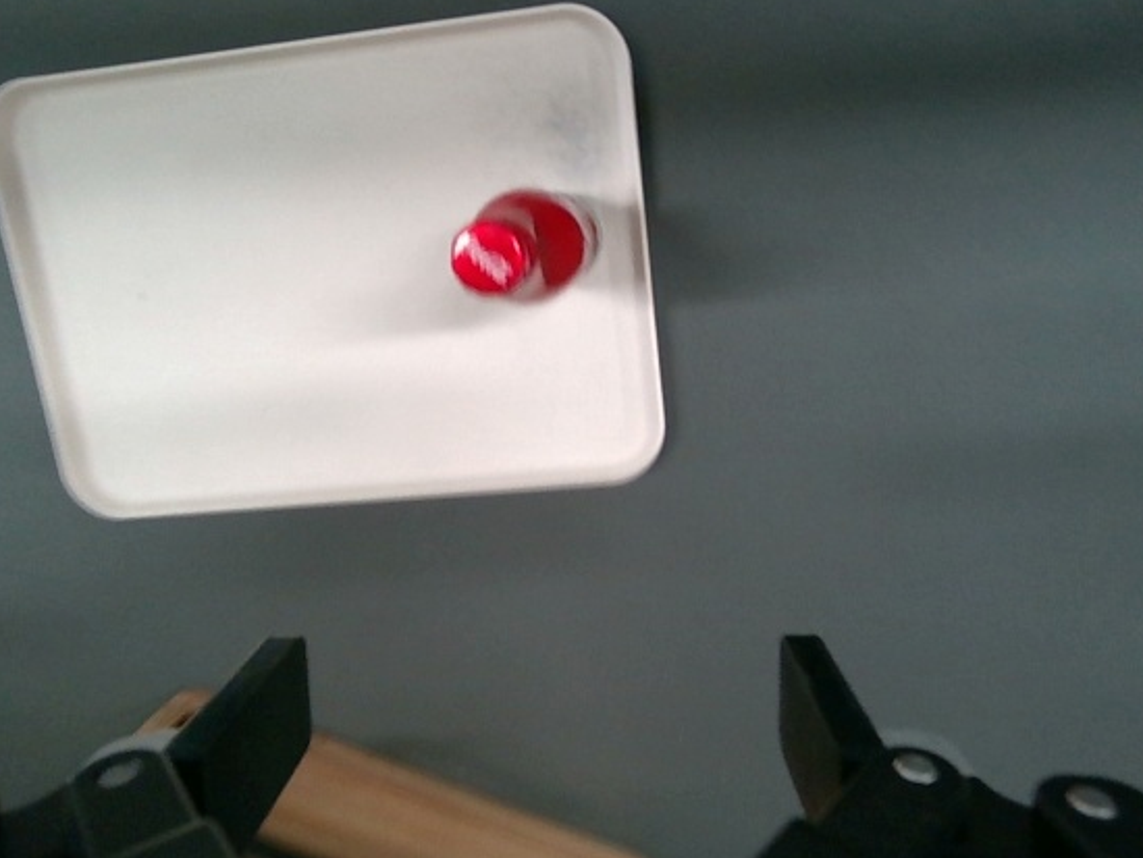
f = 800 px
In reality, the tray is 27.1cm wide.
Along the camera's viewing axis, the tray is 47.6cm out.
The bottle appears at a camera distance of 27.6cm.
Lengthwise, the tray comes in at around 38.6cm.
